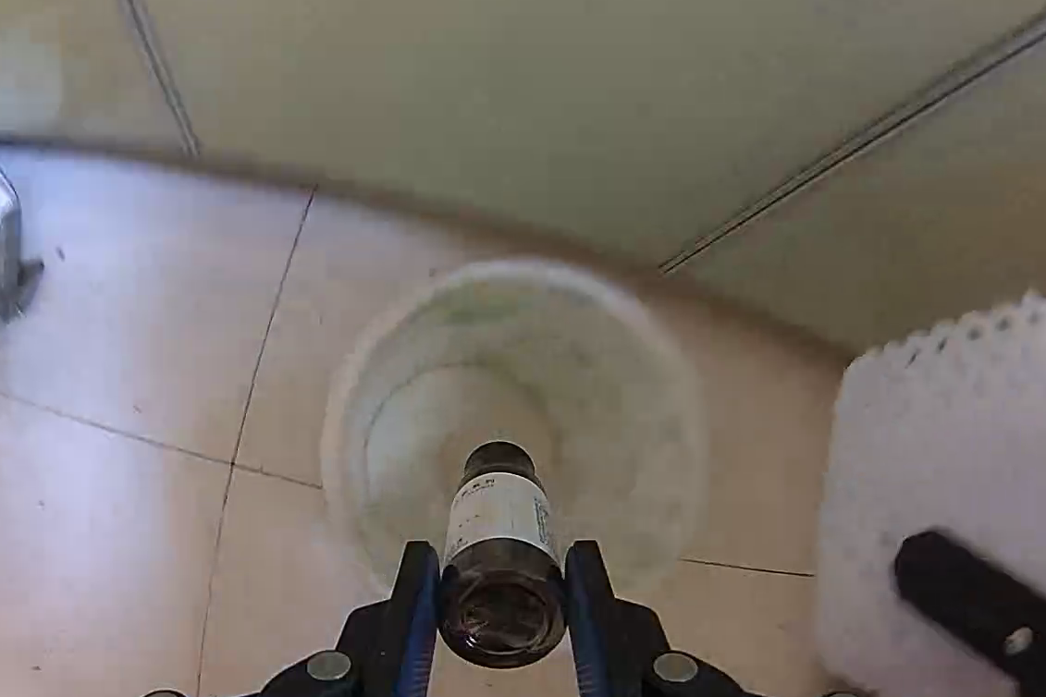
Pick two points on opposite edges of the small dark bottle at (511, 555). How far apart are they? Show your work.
Actual size ~ 2.3 cm
Edge pixels: (443, 555), (558, 555)
Size in the image = 558 - 443 = 115 px
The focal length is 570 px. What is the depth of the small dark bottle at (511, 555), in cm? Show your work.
Distance = focal length * actual size / size in the image = 570 * 2.3 / 115 = 11.4 cm
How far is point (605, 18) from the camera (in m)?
0.23
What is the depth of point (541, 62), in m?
0.27
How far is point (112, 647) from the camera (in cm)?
32.6
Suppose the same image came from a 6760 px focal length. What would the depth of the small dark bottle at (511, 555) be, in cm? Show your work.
Distance = focal length * actual size / size in the image = 6760 * 2.3 / 115 = 135.2 cm
